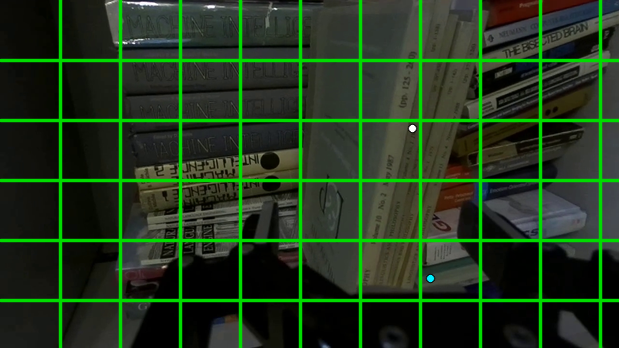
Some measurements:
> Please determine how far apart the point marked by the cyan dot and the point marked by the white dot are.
295 mm
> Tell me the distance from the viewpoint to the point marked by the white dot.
227 mm
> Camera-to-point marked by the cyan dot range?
446 mm
